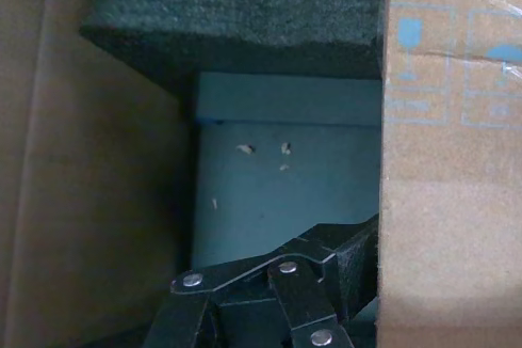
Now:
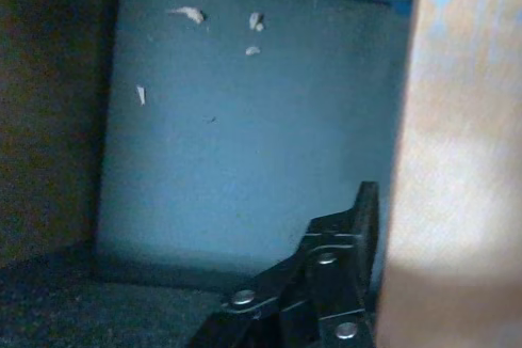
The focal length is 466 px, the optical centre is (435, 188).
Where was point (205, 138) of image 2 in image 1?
[256, 228]
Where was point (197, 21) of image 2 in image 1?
[248, 153]
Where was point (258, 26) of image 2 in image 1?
[287, 151]
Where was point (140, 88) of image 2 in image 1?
[213, 199]
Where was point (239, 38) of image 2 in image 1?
[275, 160]
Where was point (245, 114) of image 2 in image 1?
[282, 209]
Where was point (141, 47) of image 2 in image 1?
[213, 174]
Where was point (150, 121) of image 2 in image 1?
[221, 220]
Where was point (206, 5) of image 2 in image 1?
[253, 142]
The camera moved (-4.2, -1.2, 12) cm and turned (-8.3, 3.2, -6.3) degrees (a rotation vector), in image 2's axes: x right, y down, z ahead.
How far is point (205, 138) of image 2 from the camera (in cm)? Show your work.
In image 1: (256, 228)
Lens distortion: small
Without the rotation = (256, 228) rotated by (8.3, -3.2, 6.3) degrees = (226, 139)
Parallax in x = 226 - 205 = 21 px
Pixels from centre = 226 - 435 = -209 px
Depth = (focal length * move right - pixels from centre * move ahead) / parallax = (466 * (-4.2) - (-209) * 12) / 21 = (-1957.2 - (-2508)) / 21 = 550.8 / 21 = 26.2 cm
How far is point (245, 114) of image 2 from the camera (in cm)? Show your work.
In image 1: (282, 209)
Lens distortion: small
Without the rotation = (282, 209) rotated by (8.3, -3.2, 6.3) degrees = (254, 122)
Parallax in x = 254 - 245 = 9 px, too small to triangulate
Estimated depth: about 25.9 cm
